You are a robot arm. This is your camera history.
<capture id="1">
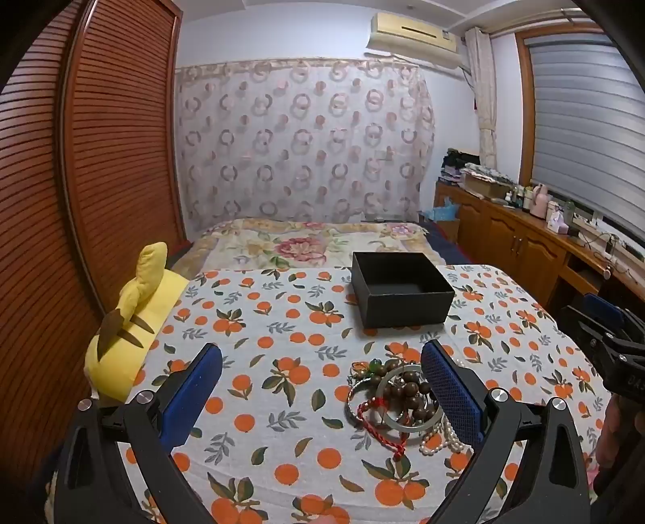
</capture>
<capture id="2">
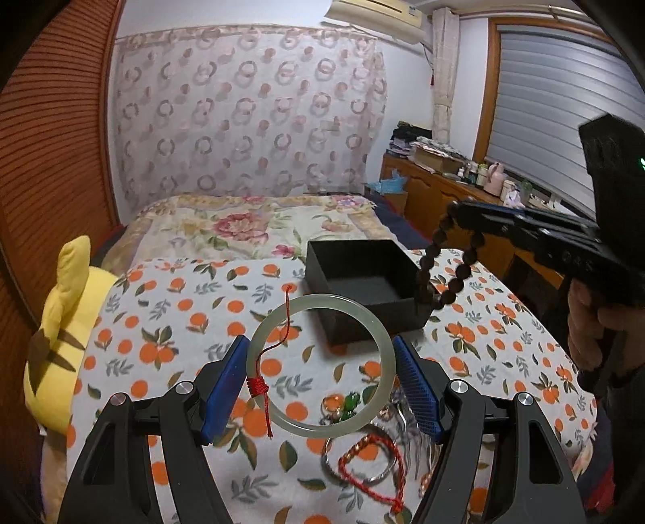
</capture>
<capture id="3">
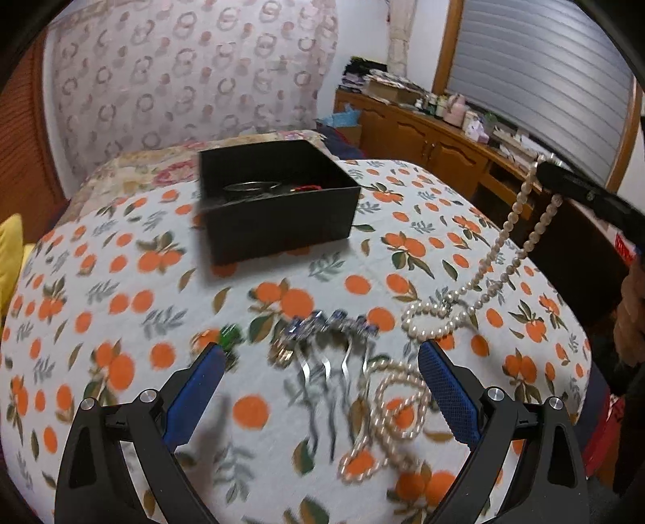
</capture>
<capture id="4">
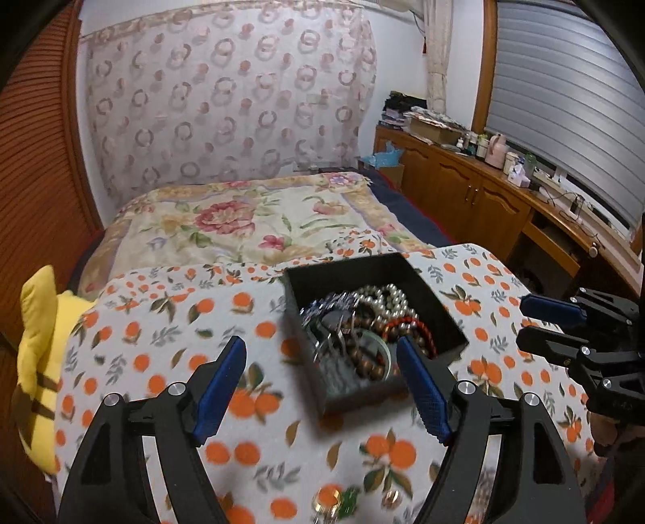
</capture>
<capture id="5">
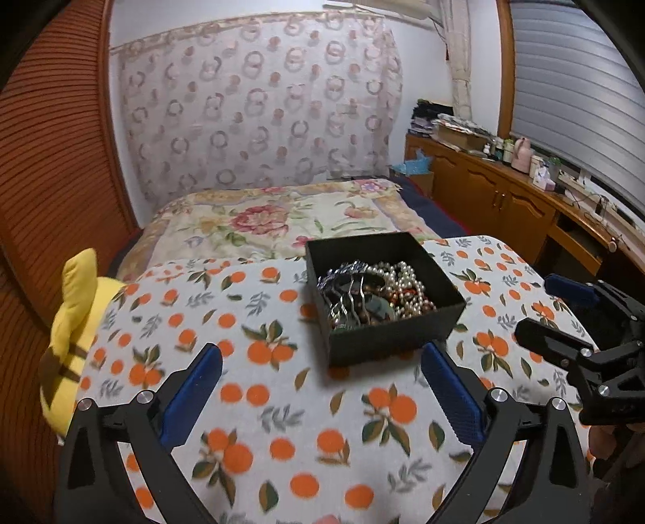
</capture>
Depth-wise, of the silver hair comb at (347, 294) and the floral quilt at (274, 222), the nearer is the silver hair comb.
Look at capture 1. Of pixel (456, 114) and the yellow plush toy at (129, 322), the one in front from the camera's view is the yellow plush toy at (129, 322).
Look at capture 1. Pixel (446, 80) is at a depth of 1600 millimetres.
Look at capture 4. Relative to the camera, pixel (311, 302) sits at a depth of 234 millimetres.
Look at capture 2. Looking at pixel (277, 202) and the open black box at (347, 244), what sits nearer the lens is the open black box at (347, 244).
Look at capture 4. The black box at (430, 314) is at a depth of 222 millimetres.
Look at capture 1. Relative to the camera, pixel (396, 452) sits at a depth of 177 millimetres.
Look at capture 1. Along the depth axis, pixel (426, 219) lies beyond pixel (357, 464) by 1775 millimetres.
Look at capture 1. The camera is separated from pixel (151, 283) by 479 millimetres.
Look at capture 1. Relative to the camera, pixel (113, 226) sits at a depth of 616 millimetres.
